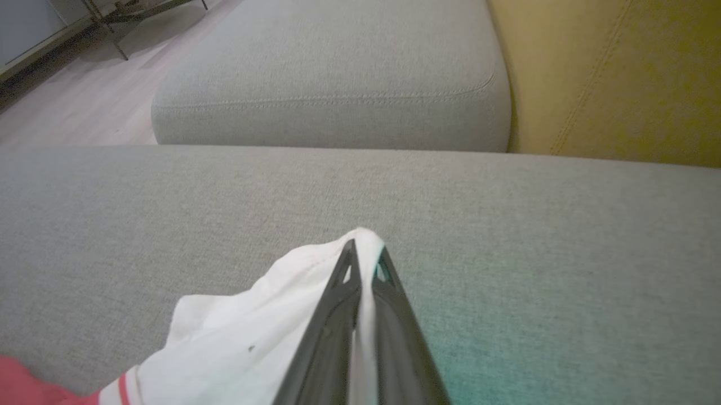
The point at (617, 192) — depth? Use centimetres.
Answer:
17.3
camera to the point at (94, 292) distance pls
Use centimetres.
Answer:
17.4
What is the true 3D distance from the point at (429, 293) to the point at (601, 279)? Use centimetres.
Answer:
8.7
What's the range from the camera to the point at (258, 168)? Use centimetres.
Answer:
23.2
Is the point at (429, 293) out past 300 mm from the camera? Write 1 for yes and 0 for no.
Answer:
0
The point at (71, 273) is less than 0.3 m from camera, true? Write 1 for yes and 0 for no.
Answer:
1
